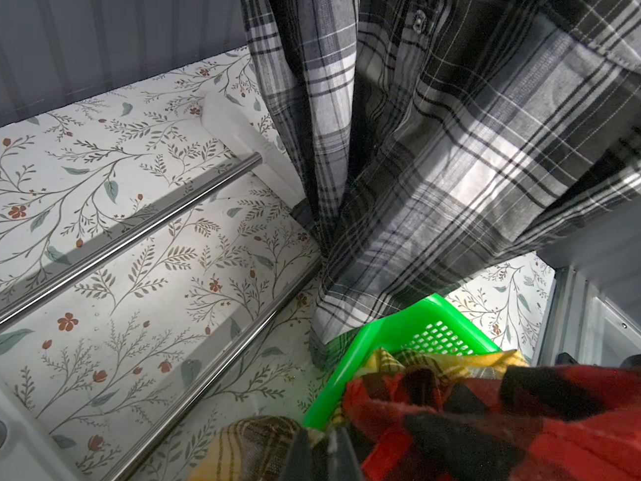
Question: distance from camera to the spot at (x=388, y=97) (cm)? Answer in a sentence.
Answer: It's about 27.6 centimeters away.

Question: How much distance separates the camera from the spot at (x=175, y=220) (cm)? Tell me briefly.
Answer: Roughly 40.4 centimeters from the viewpoint.

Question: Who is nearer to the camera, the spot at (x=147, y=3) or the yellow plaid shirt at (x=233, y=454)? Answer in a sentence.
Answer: It's the yellow plaid shirt at (x=233, y=454).

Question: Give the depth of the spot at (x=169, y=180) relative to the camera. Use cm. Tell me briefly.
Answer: Maybe 43.1 centimeters.

